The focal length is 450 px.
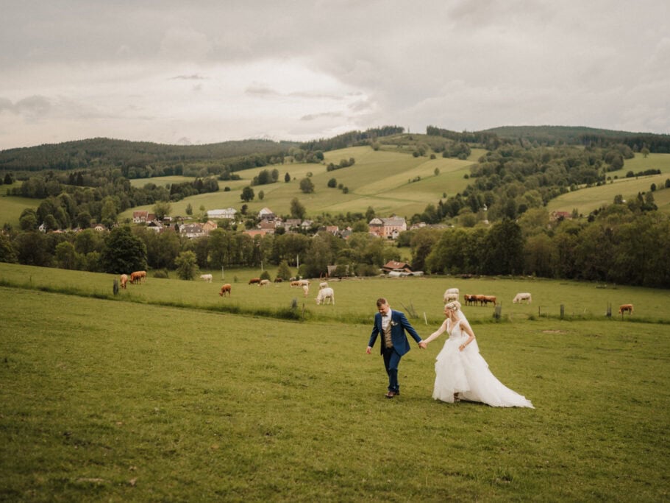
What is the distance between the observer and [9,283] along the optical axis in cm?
3101

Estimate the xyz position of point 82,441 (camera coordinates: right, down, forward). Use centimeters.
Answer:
(-464, 348, 818)

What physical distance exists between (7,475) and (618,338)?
30223 millimetres

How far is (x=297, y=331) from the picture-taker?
2411 cm

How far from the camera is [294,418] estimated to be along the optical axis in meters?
10.4

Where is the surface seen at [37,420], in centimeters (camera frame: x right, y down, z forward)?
(-577, 329, 864)

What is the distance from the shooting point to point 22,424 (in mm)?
8421

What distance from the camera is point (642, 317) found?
37478 millimetres

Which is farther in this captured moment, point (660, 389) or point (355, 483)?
point (660, 389)

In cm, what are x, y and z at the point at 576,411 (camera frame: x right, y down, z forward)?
(674, 446, 1275)

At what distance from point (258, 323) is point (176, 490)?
62.3 feet

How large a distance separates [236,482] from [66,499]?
2.48 meters

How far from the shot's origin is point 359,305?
38929mm

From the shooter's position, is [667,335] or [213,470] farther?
[667,335]

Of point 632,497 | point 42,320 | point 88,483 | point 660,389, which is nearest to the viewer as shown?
point 88,483

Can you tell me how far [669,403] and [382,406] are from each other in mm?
9350

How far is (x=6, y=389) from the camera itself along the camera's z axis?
10.1m

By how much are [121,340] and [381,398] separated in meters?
10.2

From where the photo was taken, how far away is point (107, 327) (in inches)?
750

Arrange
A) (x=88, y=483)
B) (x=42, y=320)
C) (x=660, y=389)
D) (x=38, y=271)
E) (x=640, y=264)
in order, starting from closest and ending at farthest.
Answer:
(x=88, y=483) → (x=660, y=389) → (x=42, y=320) → (x=38, y=271) → (x=640, y=264)

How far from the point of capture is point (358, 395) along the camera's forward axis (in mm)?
12687

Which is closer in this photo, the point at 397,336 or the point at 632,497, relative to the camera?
the point at 632,497

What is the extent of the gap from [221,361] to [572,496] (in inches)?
430
